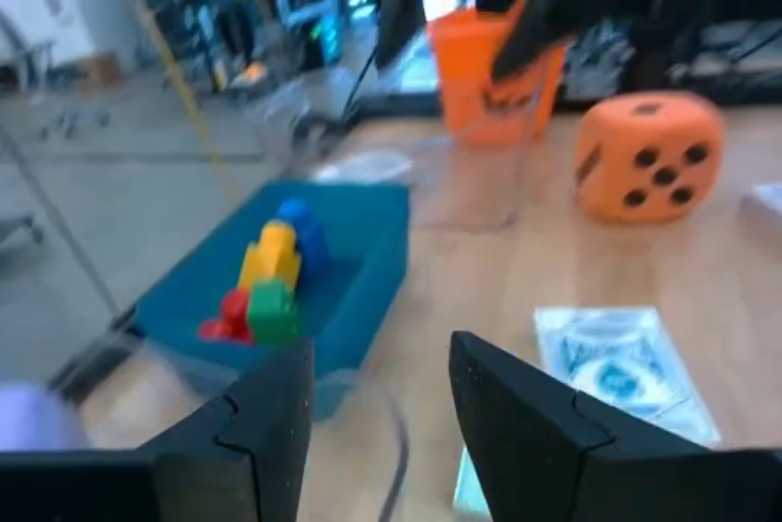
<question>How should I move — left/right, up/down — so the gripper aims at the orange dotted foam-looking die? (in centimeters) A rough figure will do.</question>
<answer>right 22 cm; up 3 cm</answer>
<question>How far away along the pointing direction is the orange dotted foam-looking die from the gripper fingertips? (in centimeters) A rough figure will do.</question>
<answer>25 cm</answer>
